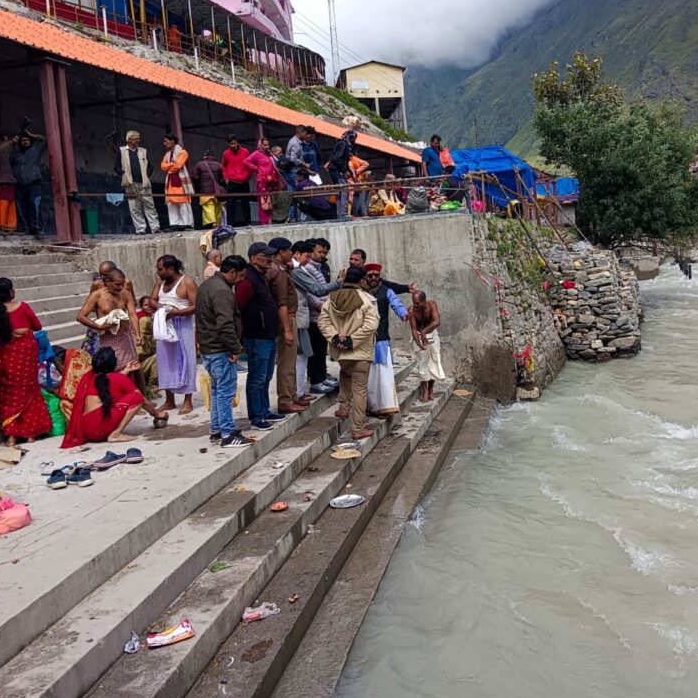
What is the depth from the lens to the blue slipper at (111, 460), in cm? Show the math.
Edge pixels: (91, 466), (126, 453)
True size across the line of sight: about 27.8 cm
Size in pixels = sqrt((126 - 91)^2 + (466 - 453)^2) = 37 px
Focal length: about 650 px
Depth = focal length * true size / size in pixels = 650 * 27.8 / 37 = 488.4 cm
